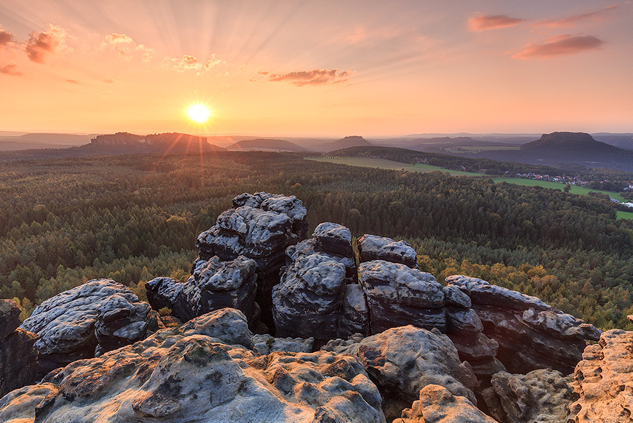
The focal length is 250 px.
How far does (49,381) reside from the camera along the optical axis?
8.13 meters

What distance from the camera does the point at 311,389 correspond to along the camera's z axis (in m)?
6.86

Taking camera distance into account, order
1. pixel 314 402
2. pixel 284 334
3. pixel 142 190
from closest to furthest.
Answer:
pixel 314 402 < pixel 284 334 < pixel 142 190

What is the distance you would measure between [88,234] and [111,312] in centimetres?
3018

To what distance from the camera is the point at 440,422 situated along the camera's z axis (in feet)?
21.0

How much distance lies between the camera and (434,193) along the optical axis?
71.9 m

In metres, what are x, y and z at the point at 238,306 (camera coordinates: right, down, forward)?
(-4.46, 5.46, 14.42)

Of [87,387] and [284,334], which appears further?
[284,334]

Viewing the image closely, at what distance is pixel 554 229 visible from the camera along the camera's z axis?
5663cm

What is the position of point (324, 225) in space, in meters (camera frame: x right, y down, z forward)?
(0.57, 1.05, 18.05)

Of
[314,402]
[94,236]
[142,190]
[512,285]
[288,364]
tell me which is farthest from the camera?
[142,190]

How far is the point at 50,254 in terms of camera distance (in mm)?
28741

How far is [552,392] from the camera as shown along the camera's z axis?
887 cm

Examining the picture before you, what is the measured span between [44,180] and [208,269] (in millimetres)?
99453

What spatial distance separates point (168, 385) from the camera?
585 centimetres

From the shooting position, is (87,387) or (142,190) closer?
(87,387)

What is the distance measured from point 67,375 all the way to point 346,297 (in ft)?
38.6

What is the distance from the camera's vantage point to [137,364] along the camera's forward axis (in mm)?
7506

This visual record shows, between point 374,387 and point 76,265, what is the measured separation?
121 ft

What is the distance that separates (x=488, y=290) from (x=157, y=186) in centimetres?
8630

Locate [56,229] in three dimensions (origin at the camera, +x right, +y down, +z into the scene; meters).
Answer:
(-39.50, 2.74, 38.29)

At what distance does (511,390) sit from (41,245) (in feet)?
146

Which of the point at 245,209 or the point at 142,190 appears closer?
the point at 245,209
